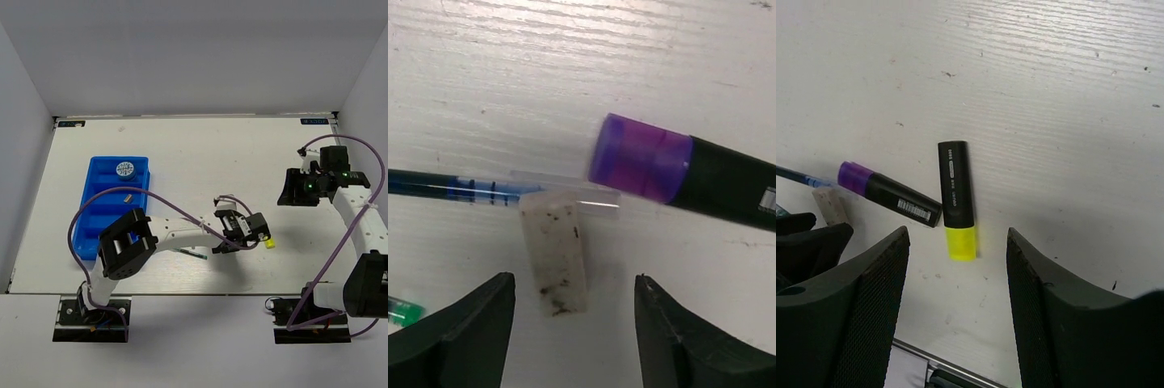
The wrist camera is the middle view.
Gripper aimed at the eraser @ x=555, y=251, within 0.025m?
Yes

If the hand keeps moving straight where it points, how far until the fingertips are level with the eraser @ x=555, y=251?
About 0.008m

